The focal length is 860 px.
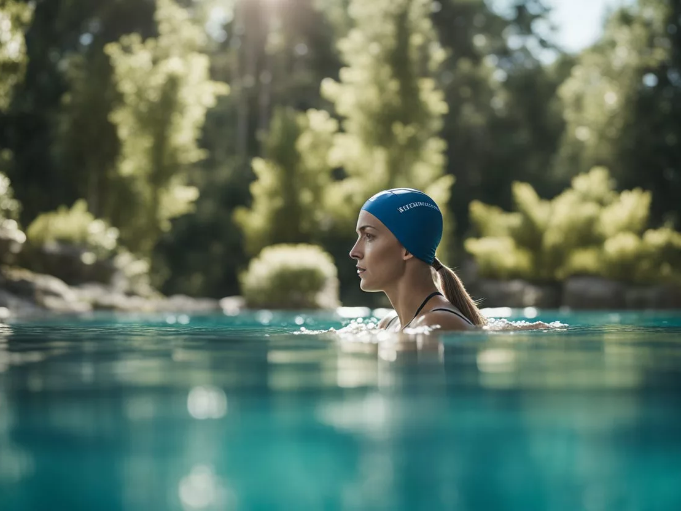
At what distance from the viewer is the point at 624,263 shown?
21575 millimetres

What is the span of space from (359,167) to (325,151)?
1465 mm

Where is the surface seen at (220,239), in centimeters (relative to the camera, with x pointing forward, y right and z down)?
(3205, -449, -61)

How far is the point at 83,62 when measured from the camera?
26.5 metres

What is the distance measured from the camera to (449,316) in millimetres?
5382

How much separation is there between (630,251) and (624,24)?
43.6 feet

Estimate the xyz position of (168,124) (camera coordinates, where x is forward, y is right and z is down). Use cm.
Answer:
(2545, -510, -387)

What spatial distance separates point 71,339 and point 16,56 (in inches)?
645

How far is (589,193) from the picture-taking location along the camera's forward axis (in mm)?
24638

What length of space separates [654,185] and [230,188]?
15.0m

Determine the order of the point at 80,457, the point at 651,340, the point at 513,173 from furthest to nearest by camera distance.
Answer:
1. the point at 513,173
2. the point at 651,340
3. the point at 80,457

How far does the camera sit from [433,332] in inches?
207

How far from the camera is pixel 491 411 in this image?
282 cm

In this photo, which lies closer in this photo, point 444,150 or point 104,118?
point 104,118

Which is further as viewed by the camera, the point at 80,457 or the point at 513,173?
the point at 513,173

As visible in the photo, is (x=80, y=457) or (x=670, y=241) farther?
(x=670, y=241)

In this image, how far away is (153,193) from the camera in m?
25.4

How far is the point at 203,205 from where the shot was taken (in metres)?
32.0

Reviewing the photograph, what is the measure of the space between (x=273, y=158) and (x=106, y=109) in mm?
5035

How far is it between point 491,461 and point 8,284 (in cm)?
1570

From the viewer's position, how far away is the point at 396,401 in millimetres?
2950

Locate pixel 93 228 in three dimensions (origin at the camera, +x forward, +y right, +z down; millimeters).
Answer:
(20836, -5993, -663)

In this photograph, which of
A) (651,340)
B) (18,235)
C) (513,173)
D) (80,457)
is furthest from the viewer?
(513,173)
